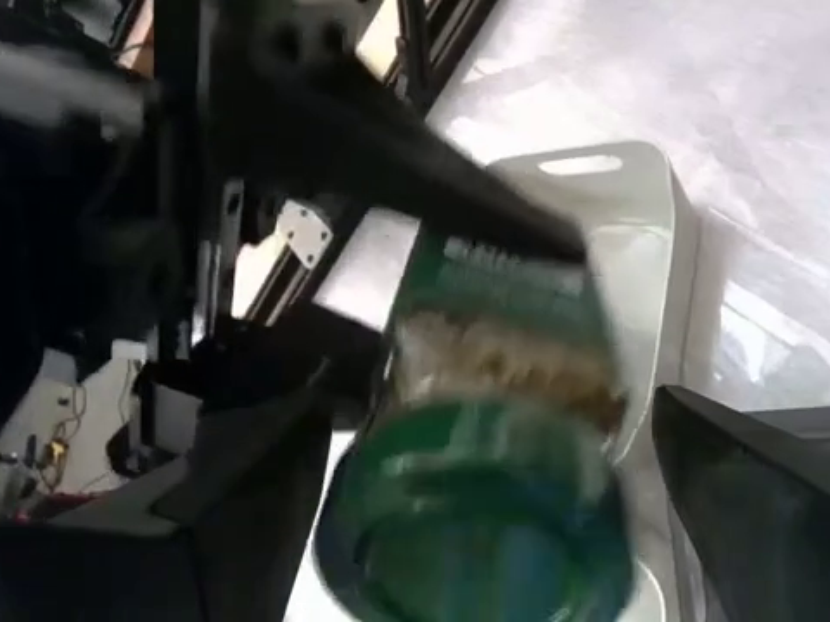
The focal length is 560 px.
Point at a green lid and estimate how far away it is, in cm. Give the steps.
Location: (472, 520)
Opposite edges: (324, 511), (623, 511)
Size in the image = 623 − 324 = 299 px
Actual size ≈ 3.9 cm
Distance from the camera = focal length × actual size / size in the image = 560 × 3.9 / 299 = 7.3 cm
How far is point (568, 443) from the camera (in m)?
0.072
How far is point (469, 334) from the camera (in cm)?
8.8
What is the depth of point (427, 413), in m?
0.072
